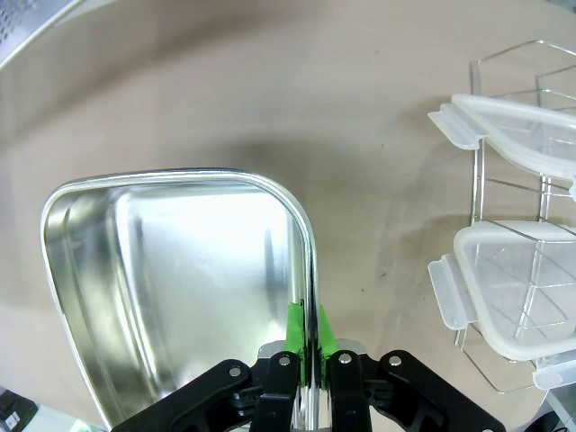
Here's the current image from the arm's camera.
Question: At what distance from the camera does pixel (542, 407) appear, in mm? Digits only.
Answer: 334

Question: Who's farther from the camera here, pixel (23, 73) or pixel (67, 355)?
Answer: pixel (67, 355)

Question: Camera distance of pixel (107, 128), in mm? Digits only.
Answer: 291

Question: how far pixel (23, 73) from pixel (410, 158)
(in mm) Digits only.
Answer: 461

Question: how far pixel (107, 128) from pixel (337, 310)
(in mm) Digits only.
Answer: 300

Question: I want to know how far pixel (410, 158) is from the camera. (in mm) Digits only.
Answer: 277

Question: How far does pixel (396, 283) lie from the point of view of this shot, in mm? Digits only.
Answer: 305

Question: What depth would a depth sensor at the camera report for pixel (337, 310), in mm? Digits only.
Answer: 317

